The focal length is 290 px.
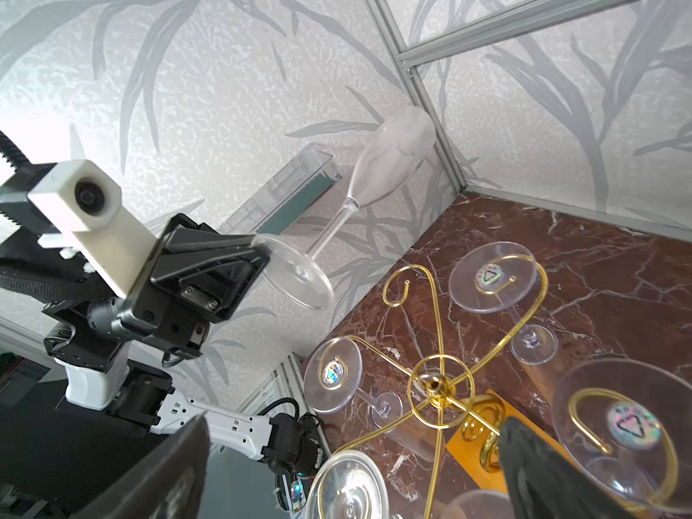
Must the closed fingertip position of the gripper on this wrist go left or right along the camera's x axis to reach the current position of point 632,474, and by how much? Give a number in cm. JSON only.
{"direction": "right", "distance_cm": 14.5}

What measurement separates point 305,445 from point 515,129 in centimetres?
78.3

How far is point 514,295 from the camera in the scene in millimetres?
227

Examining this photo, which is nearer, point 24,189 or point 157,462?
point 157,462

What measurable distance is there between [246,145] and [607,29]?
0.658m

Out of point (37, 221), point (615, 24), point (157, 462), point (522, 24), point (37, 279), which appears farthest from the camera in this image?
point (522, 24)

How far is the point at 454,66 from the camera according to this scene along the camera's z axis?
2.117ft

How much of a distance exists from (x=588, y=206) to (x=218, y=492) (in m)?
1.094

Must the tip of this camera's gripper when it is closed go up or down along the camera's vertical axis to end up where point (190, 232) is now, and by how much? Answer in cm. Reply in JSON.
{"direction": "up", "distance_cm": 7.0}

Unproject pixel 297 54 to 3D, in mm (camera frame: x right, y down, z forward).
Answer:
(-108, -431, 659)

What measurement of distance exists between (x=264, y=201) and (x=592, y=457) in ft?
2.331

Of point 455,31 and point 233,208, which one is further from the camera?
point 233,208

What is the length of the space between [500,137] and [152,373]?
0.850 meters

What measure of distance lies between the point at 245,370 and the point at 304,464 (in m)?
0.368

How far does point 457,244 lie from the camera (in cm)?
77.8

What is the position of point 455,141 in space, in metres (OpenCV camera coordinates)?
(0.312, -0.314, 0.828)

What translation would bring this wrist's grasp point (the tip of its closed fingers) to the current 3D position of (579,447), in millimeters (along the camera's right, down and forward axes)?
(130, 47, 66)

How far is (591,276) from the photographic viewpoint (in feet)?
1.731

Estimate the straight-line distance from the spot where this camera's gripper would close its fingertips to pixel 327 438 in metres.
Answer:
0.653

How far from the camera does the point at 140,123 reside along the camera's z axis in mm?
592

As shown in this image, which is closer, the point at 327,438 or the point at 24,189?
the point at 24,189

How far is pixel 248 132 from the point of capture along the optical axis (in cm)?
67.3

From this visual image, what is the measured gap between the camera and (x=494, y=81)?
1.960ft

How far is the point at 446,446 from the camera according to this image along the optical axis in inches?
19.28

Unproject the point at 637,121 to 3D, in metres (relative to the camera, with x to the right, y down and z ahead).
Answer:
(0.457, -0.202, 0.451)

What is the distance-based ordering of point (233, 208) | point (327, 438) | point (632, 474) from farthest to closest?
point (233, 208) > point (327, 438) > point (632, 474)

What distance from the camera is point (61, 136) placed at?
553mm
